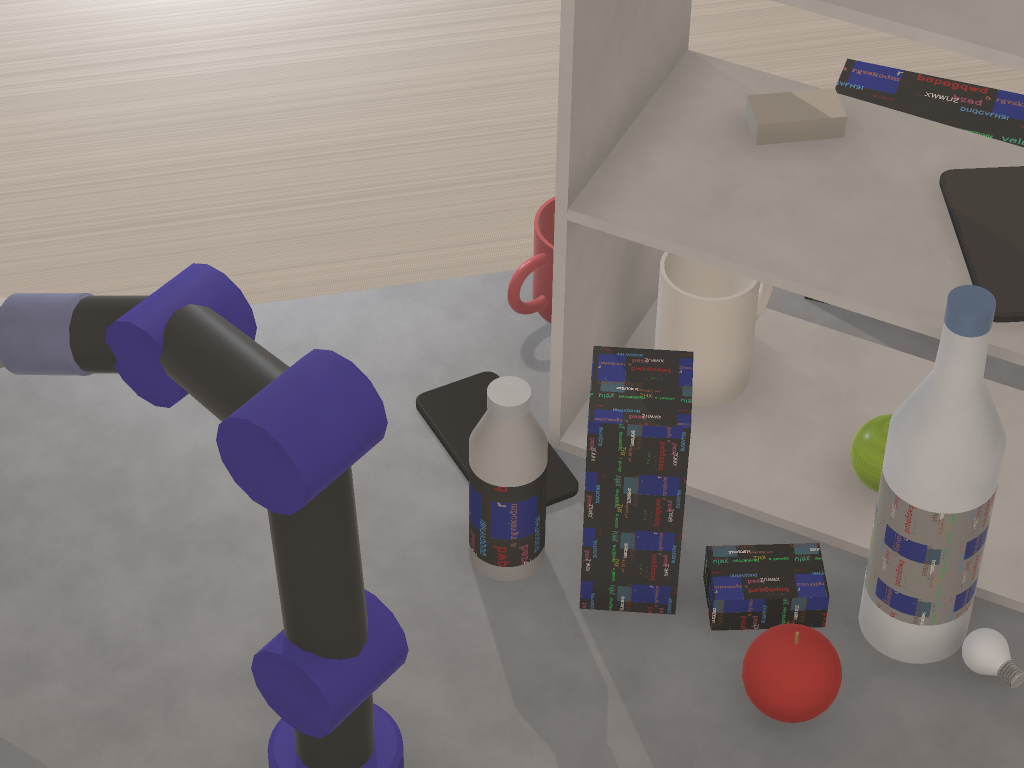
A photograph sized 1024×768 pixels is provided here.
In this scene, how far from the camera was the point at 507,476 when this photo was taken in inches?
67.06

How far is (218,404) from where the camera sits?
1495 millimetres

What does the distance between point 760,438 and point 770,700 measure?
0.28 m

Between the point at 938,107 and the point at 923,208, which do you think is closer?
the point at 923,208

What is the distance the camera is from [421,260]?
2419 millimetres

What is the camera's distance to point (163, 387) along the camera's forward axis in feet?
5.31

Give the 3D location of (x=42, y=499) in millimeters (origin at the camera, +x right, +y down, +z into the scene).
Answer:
(-344, 85, 1830)

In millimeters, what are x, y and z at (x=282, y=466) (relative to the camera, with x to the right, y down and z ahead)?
(-129, 46, 1402)

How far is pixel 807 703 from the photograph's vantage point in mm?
1650

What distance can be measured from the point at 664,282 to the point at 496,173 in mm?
554

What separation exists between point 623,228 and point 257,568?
1.181 ft

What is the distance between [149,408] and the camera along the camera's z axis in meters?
1.90

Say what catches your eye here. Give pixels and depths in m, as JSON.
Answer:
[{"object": "bottle", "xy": [507, 484], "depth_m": 1.709}, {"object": "box", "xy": [635, 478], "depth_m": 1.664}]

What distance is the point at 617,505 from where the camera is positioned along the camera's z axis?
5.521 feet

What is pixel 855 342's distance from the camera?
1.95m

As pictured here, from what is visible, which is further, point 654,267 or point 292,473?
point 654,267

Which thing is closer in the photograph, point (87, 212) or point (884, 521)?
point (884, 521)

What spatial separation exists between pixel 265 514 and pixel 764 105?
1.529 feet
